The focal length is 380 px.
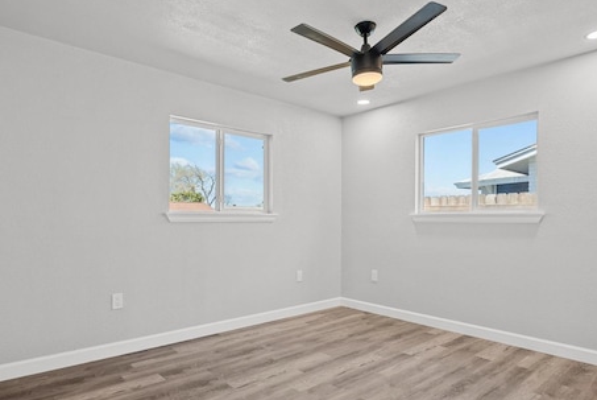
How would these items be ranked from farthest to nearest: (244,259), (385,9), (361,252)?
(361,252) > (244,259) > (385,9)

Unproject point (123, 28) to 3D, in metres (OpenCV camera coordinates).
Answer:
(-1.21, -1.18, 2.73)

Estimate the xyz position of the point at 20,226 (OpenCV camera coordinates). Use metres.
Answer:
(-1.98, 0.19, 2.71)

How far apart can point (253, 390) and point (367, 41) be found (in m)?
2.50

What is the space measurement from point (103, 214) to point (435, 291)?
10.6ft

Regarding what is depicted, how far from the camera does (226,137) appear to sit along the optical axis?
4006 mm

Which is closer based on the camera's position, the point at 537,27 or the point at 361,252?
the point at 537,27

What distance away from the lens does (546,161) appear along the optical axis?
3.27 metres

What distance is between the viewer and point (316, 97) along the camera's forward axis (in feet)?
13.8

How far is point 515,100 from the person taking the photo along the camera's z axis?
349 cm

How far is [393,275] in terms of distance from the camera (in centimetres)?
436

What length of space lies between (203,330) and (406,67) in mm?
3015

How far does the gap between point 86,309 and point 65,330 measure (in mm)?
200

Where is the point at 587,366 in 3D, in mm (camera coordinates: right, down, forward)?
(2207, 1274, 2883)

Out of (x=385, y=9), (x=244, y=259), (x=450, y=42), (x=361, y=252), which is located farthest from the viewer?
(x=361, y=252)

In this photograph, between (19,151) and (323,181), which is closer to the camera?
(19,151)

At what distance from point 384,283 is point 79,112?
3474 millimetres

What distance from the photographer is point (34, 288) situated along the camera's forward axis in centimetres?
274

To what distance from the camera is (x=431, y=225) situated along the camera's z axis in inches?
160

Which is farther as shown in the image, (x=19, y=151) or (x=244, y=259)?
(x=244, y=259)

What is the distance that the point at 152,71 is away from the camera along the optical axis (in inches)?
135

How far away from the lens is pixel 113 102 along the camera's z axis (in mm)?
3197

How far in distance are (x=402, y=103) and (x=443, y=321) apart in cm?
240
